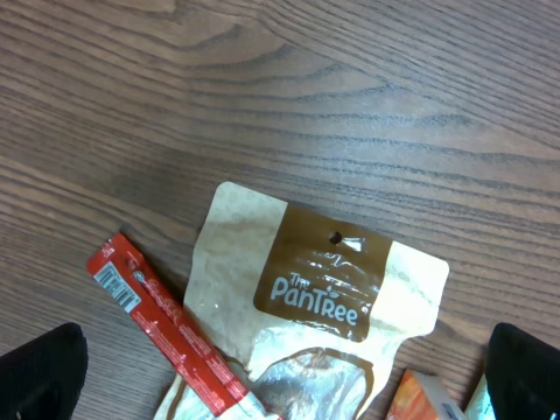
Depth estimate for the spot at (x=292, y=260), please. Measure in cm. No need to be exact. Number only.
22
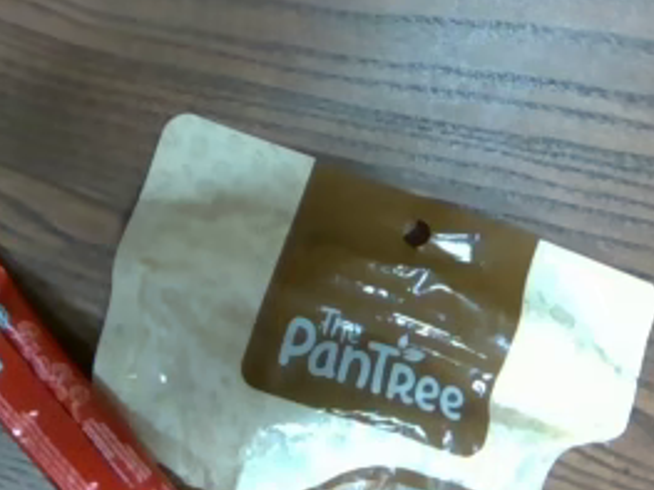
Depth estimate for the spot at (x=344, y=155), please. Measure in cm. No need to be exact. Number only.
23
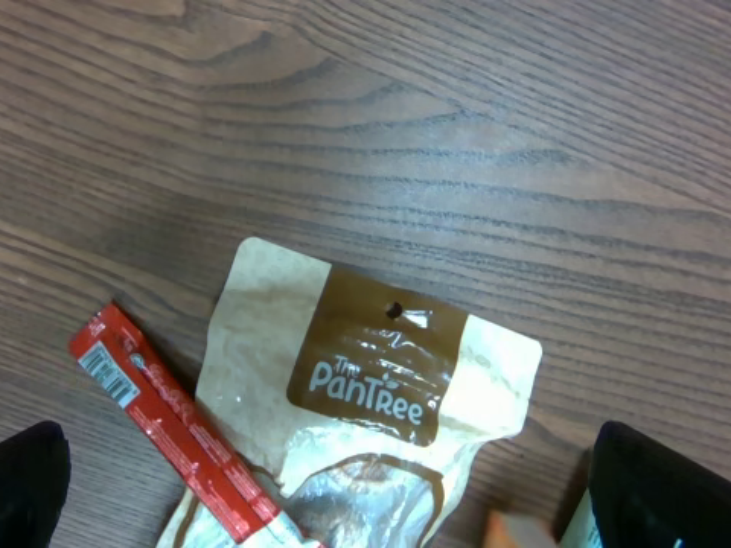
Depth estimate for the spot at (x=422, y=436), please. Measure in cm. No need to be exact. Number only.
22
